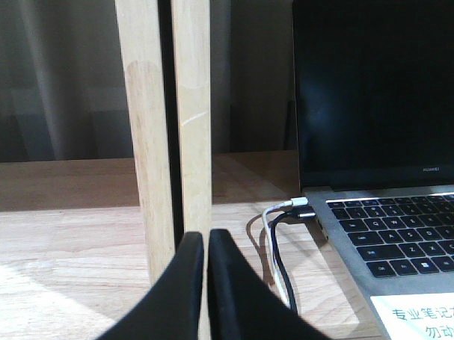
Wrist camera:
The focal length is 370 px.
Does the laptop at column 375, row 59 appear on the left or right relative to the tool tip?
Right!
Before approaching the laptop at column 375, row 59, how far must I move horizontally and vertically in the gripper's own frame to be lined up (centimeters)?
Shift 19.4 cm to the right and 2.8 cm up.
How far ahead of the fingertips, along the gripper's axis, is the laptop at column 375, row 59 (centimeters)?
32.4 cm or so.
